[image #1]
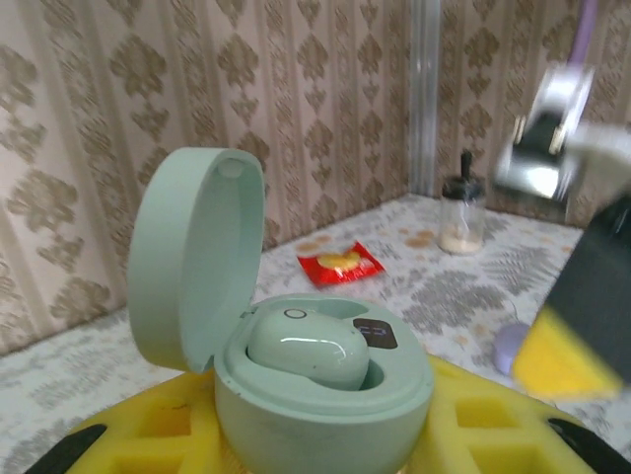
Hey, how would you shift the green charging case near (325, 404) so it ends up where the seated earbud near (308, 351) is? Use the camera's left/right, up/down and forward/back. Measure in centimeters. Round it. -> left 0cm, up 0cm, forward 1cm
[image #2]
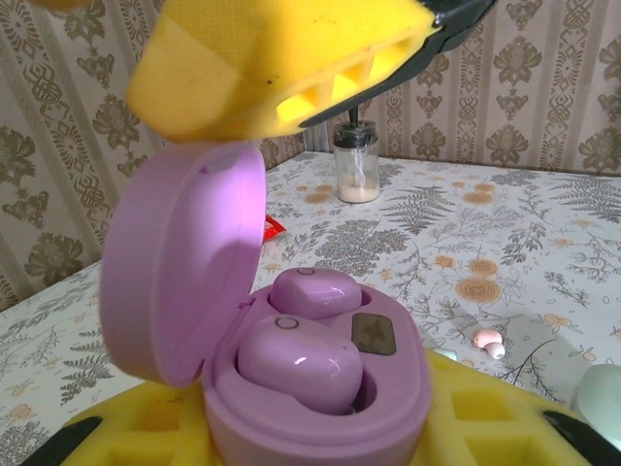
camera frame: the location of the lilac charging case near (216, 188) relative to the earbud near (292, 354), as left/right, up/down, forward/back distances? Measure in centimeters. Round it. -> left 2cm, up 3cm, forward 2cm
